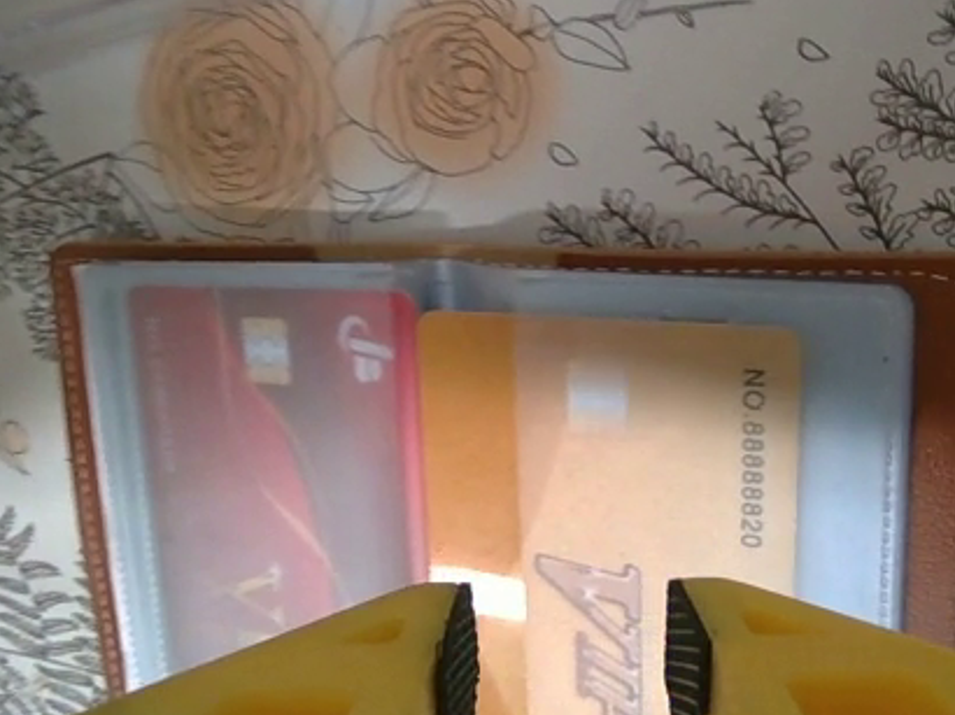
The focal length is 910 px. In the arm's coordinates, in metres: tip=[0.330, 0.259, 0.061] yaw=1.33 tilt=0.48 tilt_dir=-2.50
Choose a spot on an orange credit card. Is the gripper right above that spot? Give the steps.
Orange credit card: at (609, 459)
Where the gripper would land: (661, 501)
Error right in the image ≈ -0.007 m
Error up in the image ≈ 0.005 m
Image right, in the arm's axes = (cos(yaw), sin(yaw)) = (cos(1.33), sin(1.33)) = (0.238, 0.971)
Image up, in the arm's axes = (-sin(yaw), cos(yaw)) = (-0.971, 0.238)
Move = error right × image right + error up × image up = -0.007 × (0.238, 0.971) + 0.005 × (-0.971, 0.238) = (-0.007, -0.006) m
New position = tip + move = (0.330, 0.259) + (-0.007, -0.006) = (0.323, 0.253) m
Distance to move = √((-0.007)² + (-0.006)²) = 0.009 m
Lined up (within 0.02 m)? 0.009 < 0.02, so yes
